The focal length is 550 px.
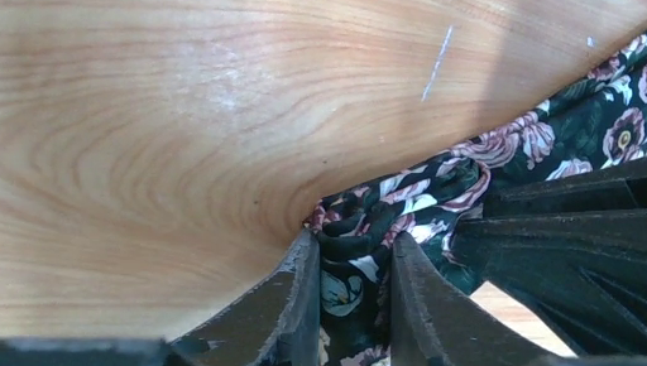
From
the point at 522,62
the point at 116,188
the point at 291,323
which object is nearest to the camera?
the point at 291,323

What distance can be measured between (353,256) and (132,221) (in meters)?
0.053

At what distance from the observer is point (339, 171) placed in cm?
15.2

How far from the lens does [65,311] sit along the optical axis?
0.127 meters

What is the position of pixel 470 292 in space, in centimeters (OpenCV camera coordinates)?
(4.7, 3.5, 17.1)

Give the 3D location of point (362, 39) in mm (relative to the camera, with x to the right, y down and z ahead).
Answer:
(10, -38, 143)

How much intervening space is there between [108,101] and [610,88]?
0.161 m

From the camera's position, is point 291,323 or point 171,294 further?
point 171,294

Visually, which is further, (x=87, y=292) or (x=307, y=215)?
(x=307, y=215)

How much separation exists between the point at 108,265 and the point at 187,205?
22mm

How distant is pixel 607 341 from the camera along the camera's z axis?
0.137 meters

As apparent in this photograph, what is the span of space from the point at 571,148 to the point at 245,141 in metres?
0.110

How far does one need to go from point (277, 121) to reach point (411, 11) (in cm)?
4.8

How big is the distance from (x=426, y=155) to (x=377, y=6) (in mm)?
48

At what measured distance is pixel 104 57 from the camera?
0.115 metres

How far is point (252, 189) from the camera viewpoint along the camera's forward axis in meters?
0.141

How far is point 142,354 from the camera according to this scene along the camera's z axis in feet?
0.119

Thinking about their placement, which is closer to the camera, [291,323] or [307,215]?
[291,323]

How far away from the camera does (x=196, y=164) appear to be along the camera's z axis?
0.131 metres

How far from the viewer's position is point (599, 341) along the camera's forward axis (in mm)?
138

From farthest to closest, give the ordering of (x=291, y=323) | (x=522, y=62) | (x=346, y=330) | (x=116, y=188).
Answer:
(x=522, y=62) → (x=346, y=330) → (x=116, y=188) → (x=291, y=323)

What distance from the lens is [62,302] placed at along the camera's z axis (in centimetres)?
12.6

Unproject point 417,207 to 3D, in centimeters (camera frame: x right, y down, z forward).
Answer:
(2.6, 0.7, 14.9)
